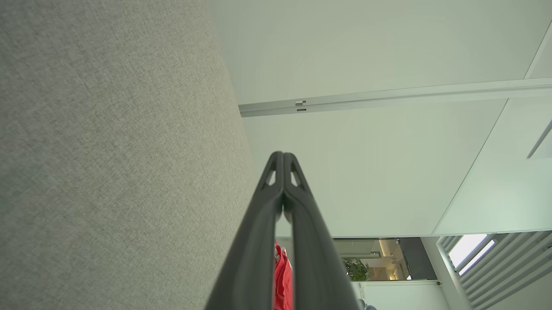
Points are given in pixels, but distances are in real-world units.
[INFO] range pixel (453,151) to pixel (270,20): 0.873 metres.
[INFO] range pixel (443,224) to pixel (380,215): 0.376 metres.
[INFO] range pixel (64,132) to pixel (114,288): 0.108 metres.
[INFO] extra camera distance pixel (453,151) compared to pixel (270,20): 0.249 metres.
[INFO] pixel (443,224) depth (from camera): 1.140 metres.
